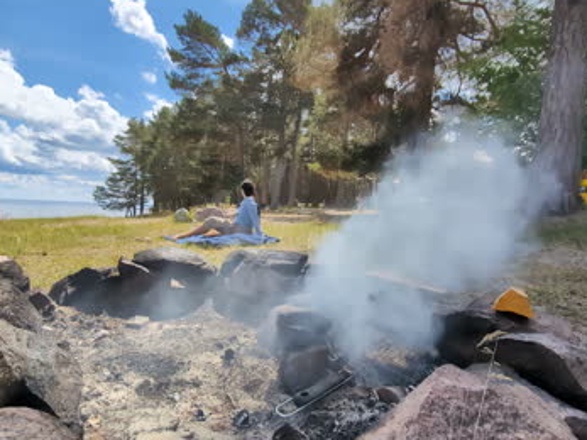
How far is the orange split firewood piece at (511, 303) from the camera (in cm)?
211.9
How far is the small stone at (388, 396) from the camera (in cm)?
178.3
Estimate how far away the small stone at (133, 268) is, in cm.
325.4
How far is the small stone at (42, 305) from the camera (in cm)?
273.2
